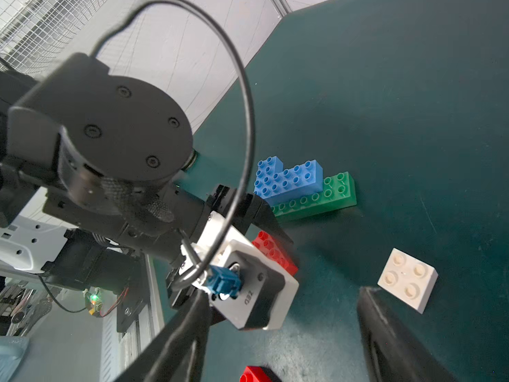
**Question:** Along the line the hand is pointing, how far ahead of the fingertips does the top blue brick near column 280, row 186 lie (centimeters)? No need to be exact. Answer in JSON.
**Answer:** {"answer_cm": 19}

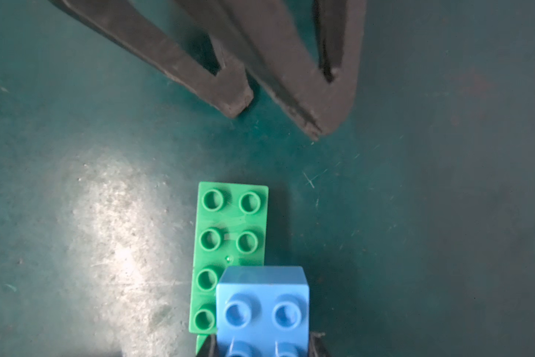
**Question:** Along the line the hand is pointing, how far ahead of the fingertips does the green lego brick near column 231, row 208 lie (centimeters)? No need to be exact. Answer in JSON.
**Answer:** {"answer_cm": 4}

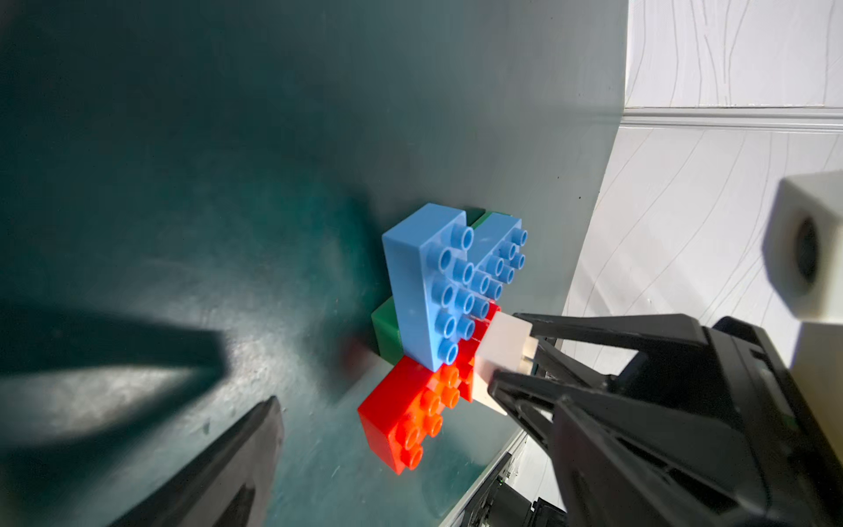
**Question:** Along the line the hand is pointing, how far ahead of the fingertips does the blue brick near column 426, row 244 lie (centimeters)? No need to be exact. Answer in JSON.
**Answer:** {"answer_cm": 3}

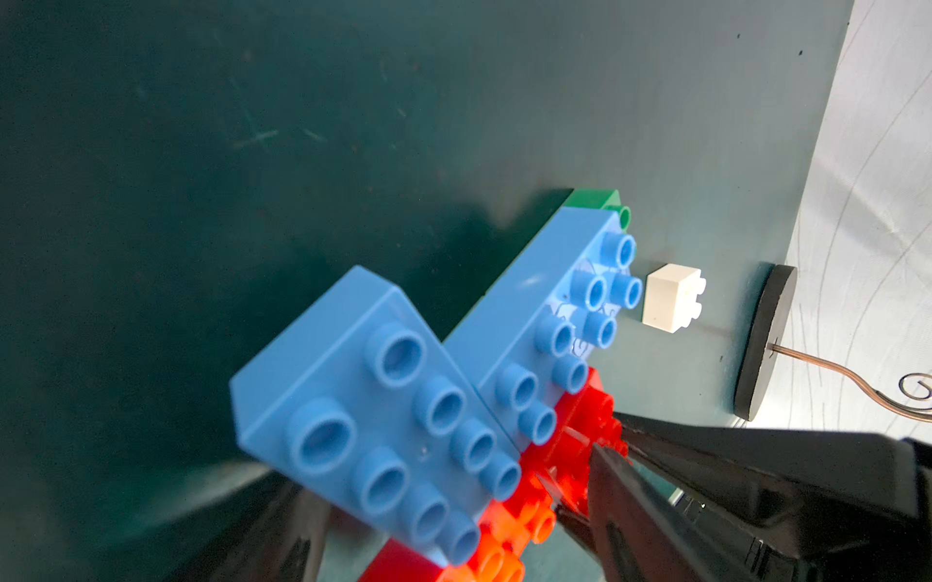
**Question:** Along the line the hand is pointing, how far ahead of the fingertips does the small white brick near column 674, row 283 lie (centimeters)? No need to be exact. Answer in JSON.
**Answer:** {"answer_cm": 11}

